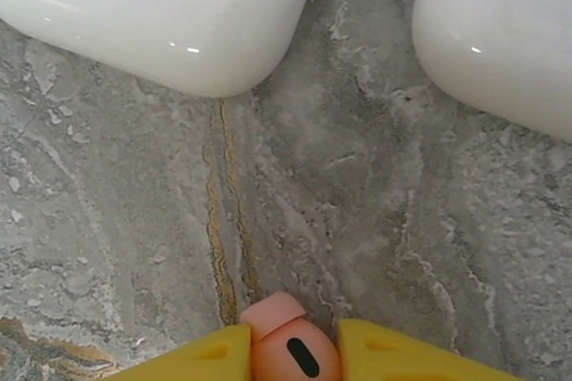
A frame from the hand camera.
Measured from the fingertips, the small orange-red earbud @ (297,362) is 12 millimeters away.
